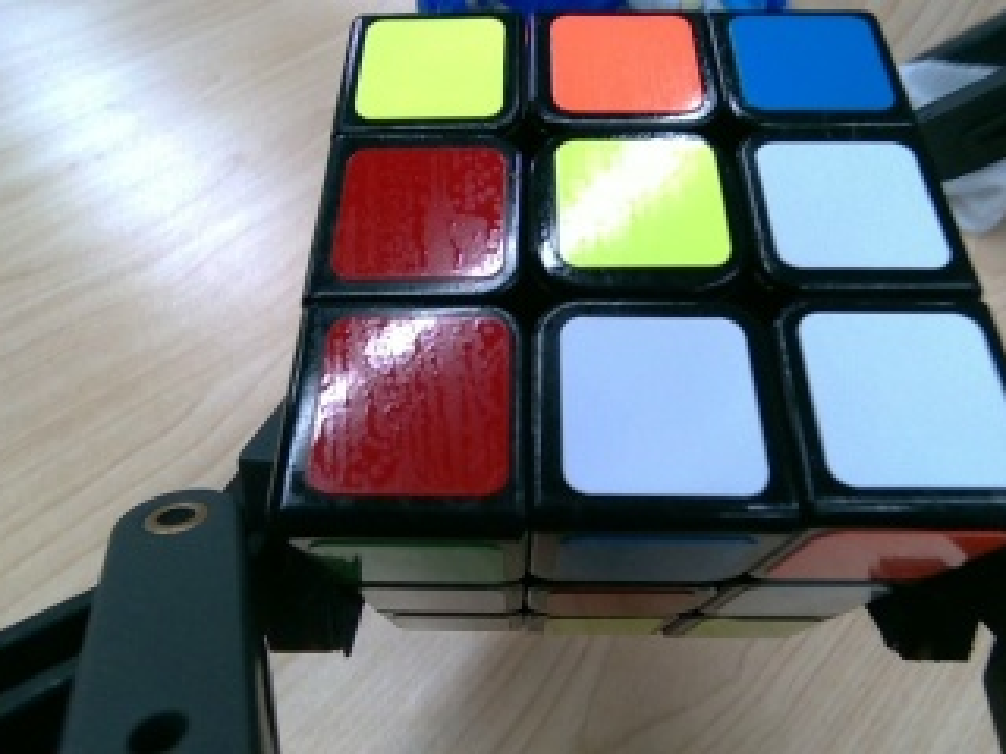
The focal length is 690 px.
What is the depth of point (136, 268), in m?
0.218
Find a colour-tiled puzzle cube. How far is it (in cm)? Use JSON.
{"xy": [658, 416], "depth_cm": 6.3}
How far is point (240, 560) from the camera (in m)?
0.067
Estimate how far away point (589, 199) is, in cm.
7.5
